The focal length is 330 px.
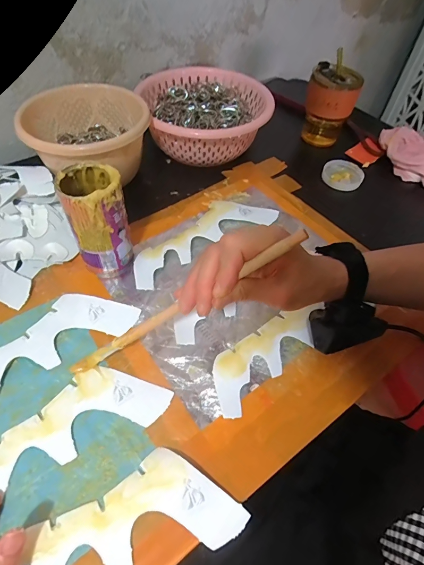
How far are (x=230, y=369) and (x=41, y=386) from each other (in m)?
0.19

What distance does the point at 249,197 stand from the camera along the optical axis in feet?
1.65

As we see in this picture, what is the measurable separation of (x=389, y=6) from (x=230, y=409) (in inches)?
30.12

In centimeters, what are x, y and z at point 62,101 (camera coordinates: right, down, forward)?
(-22.3, -27.1, 49.1)

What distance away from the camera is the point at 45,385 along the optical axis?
32.6 cm

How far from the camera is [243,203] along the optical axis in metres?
0.49

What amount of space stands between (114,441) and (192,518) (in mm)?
93

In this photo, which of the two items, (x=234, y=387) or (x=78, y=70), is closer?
(x=234, y=387)

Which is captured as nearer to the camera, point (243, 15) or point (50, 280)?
point (50, 280)

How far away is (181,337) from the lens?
365 millimetres

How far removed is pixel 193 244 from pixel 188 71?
0.34 m

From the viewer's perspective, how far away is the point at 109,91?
48.6 centimetres

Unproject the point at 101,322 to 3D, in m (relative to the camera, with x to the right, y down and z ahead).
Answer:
(-0.124, 0.044, 0.367)

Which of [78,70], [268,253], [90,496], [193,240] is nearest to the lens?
[268,253]

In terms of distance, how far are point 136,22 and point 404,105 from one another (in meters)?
0.57

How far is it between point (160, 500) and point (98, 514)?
0.05 metres

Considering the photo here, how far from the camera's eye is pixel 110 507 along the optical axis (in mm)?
266

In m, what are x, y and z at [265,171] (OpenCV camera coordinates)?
(0.089, -0.183, 0.543)

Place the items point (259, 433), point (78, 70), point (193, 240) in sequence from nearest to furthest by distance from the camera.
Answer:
point (259, 433)
point (193, 240)
point (78, 70)

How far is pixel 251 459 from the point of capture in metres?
0.30

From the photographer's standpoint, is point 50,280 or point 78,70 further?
point 78,70

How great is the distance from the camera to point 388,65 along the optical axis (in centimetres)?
67.9

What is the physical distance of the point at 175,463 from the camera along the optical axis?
28.3 centimetres
